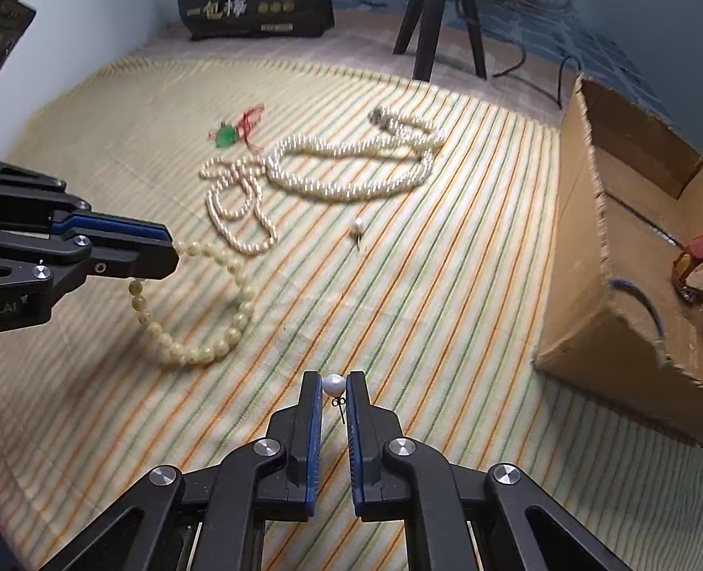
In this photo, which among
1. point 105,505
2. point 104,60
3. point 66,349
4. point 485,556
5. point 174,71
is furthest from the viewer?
point 104,60

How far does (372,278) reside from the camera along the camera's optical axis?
17.0 centimetres

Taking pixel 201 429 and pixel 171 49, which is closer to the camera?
pixel 201 429

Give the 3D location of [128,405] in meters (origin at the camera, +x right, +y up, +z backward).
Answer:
(-0.111, -0.060, -0.135)

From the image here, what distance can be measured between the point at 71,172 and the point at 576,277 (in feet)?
1.295

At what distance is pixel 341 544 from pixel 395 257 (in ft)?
0.460

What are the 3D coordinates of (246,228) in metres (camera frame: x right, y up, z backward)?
(-0.060, 0.033, -0.188)

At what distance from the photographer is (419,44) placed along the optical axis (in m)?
0.256

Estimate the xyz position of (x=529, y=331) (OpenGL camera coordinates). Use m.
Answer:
(0.092, -0.023, -0.156)

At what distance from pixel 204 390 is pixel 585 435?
0.189 metres

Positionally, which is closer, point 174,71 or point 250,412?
point 250,412

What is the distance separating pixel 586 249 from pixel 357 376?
10.9 centimetres

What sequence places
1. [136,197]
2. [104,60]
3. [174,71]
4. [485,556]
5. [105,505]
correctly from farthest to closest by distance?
[104,60] > [174,71] > [136,197] > [105,505] > [485,556]

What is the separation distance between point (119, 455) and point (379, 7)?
0.746m

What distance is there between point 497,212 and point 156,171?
0.804 feet

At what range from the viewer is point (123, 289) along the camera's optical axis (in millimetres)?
168

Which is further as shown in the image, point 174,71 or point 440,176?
point 174,71

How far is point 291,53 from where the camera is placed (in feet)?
1.074

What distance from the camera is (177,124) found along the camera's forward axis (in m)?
0.252

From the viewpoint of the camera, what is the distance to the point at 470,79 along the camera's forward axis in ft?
0.992

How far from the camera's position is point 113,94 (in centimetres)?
30.7

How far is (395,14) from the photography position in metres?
0.467

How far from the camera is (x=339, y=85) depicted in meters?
0.274
